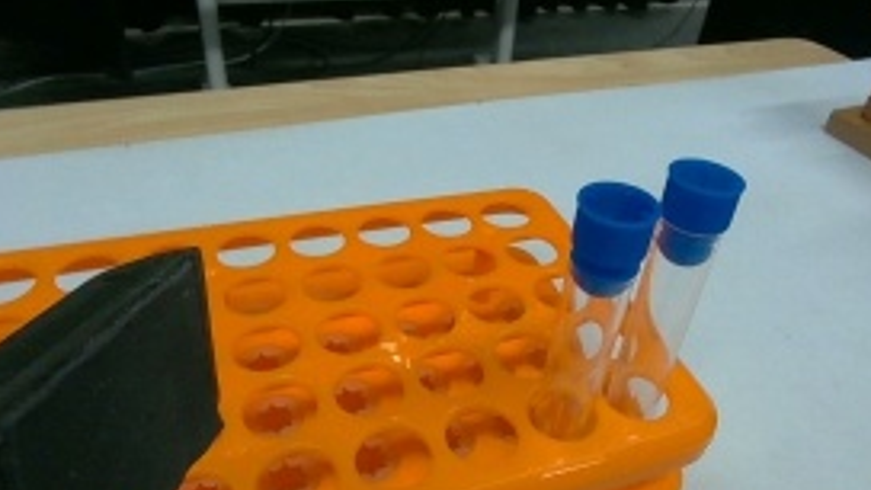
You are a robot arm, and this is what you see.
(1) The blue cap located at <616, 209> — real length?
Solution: Around 2 cm
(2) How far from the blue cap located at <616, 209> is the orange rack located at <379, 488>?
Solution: Around 8 cm
